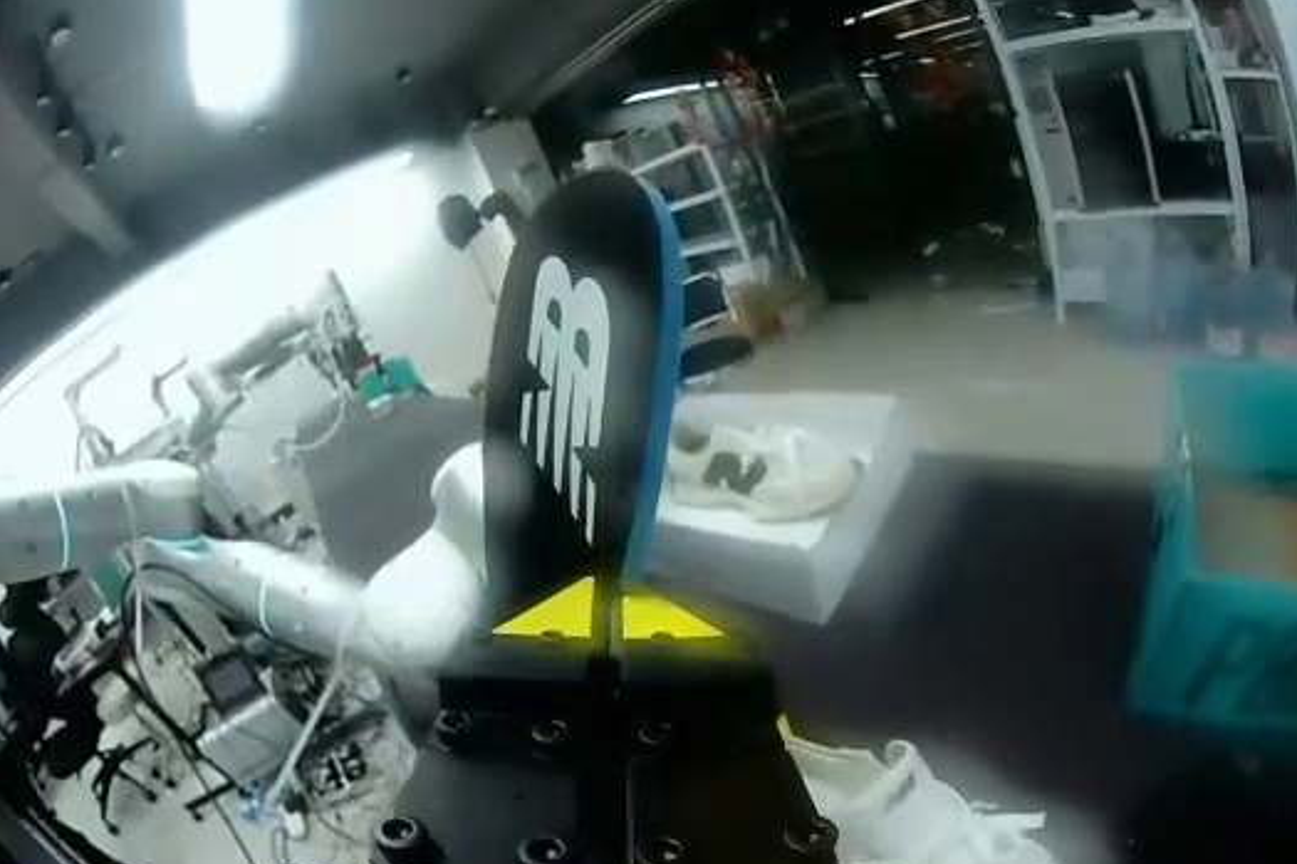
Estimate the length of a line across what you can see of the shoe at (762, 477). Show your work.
Real size: about 11.7 cm
Opposite edges: (762, 521), (764, 429)
Size in the image = sqrt((764 - 762)^2 + (521 - 429)^2) = 92 px
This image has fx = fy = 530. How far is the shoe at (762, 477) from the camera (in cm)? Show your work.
Depth = focal length * real size / size in the image = 530 * 11.7 / 92 = 67.4 cm
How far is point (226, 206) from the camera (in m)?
3.427
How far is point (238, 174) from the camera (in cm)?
345.5
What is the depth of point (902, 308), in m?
3.021
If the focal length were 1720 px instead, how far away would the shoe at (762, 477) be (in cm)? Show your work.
Depth = focal length * real size / size in the image = 1720 * 11.7 / 92 = 218.7 cm
